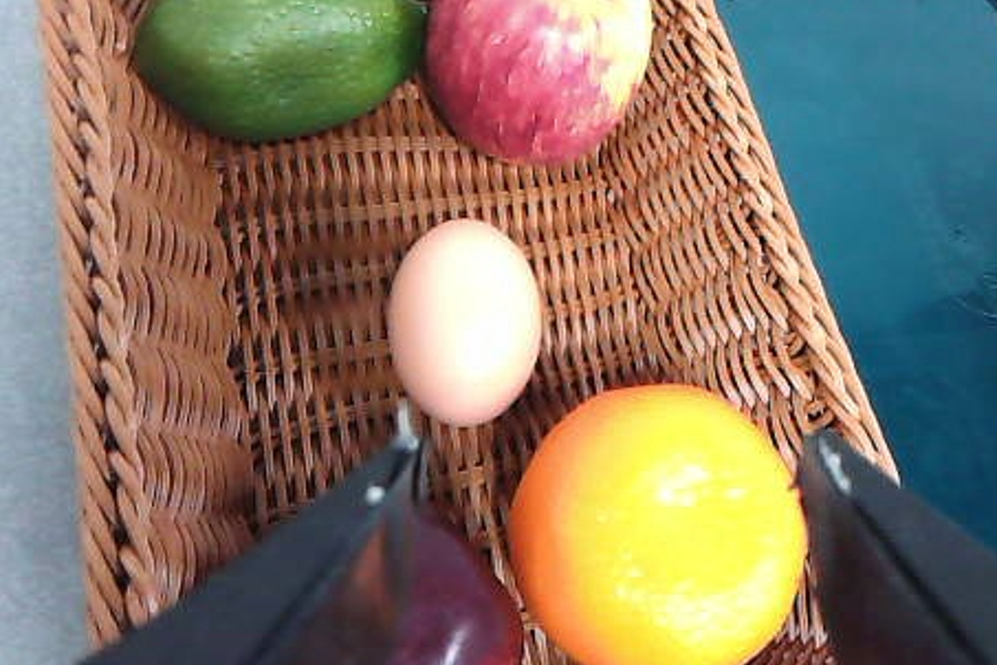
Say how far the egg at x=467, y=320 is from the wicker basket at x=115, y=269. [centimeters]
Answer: It's about 8.8 cm.
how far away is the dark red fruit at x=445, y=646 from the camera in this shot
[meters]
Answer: Estimated at 0.224 m.
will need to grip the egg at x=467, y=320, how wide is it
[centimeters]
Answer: It measures about 4.3 cm.
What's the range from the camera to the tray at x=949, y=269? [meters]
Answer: I'd say 0.393 m.
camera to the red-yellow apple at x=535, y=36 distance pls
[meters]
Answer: It's roughly 0.293 m from the lens.
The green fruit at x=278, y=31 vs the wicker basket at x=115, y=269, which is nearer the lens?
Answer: The closer one is the wicker basket.
